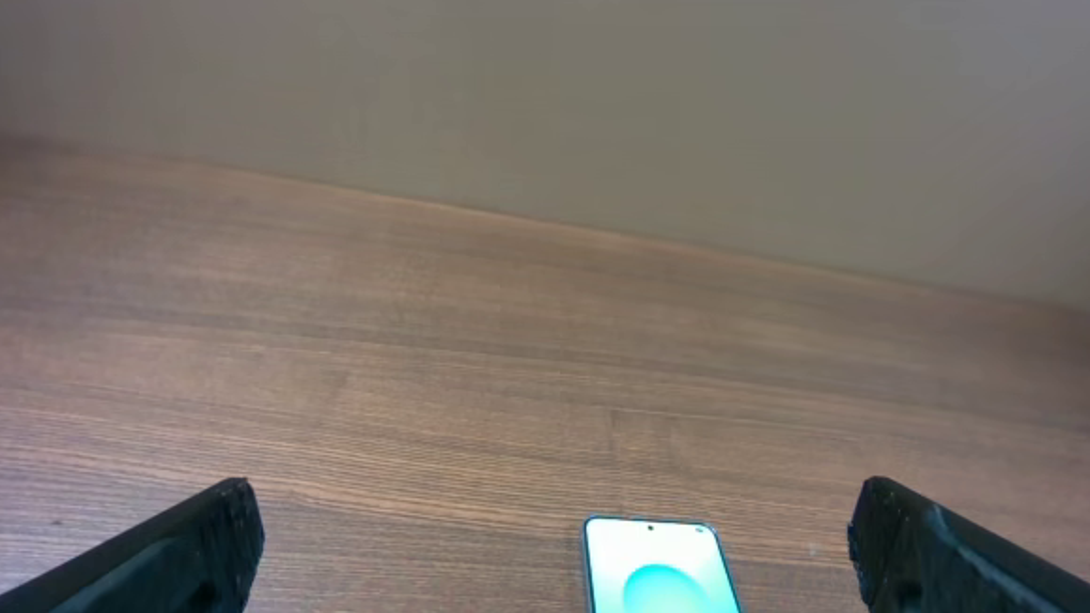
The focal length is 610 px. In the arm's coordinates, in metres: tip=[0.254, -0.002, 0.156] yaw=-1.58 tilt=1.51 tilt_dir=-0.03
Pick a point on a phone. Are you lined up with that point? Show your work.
Phone: at (658, 576)
Spot straight below the gripper: below the picture
Error right in the picture ≈ 0.080 m
Error up in the picture ≈ 0.114 m
Picture right, in the arm's axes = (cos(yaw), sin(yaw)) = (cos(-1.58), sin(-1.58)) = (-0.009, -1.000)
Picture up, in the arm's axes = (-sin(yaw), cos(yaw)) = (1.000, -0.009)
Move = error right × picture right + error up × picture up = 0.080 × (-0.009, -1.000) + 0.114 × (1.000, -0.009) = (0.113, -0.081) m
New position = tip + move = (0.254, -0.002) + (0.113, -0.081) = (0.367, -0.083) m
Distance to move = √(0.113² + (-0.081)²) = 0.139 m
Lined up (within 0.02 m)? 0.139 ≥ 0.02, so no
